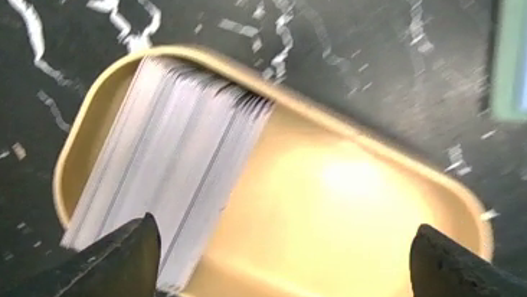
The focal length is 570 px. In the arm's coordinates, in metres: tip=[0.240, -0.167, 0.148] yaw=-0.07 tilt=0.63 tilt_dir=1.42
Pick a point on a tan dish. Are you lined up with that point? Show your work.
Tan dish: pixel (304, 263)
Going straight down, the gripper lands at: (273, 131)
Gap right in the image ~ 0.015 m
Gap up in the image ~ -0.069 m
Image right, in the arm's axes = (cos(yaw), sin(yaw)) = (cos(-0.07), sin(-0.07)) = (0.998, -0.070)
Image up, in the arm's axes = (-sin(yaw), cos(yaw)) = (0.070, 0.998)
Move = gap right * image right + gap up * image up = 0.015 * (0.998, -0.070) + (-0.069) * (0.070, 0.998) = (0.010, -0.070) m
Target = tip + move = (0.240, -0.167) + (0.010, -0.070) = (0.250, -0.237) m
Distance to move = sqrt(0.010**2 + (-0.070)**2) = 0.071 m
Lined up (within 0.02 m)? 0.071 >= 0.02, so no
